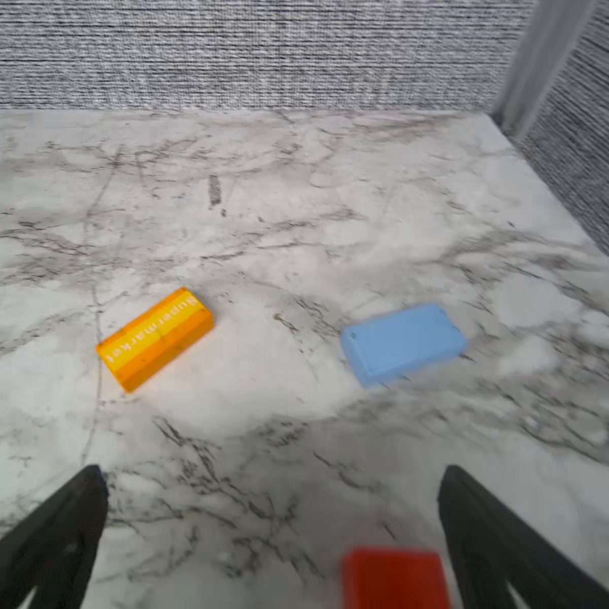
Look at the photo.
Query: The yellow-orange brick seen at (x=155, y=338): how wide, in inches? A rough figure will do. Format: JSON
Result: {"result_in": 1}
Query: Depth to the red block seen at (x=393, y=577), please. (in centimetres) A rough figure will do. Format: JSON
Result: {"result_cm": 11}
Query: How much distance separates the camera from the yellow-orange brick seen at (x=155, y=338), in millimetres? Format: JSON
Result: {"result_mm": 182}
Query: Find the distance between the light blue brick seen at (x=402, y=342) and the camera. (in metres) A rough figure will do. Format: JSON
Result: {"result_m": 0.18}
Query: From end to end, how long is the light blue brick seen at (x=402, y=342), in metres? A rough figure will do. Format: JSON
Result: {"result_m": 0.06}
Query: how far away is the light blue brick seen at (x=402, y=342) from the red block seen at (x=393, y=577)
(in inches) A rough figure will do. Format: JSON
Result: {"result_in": 4}
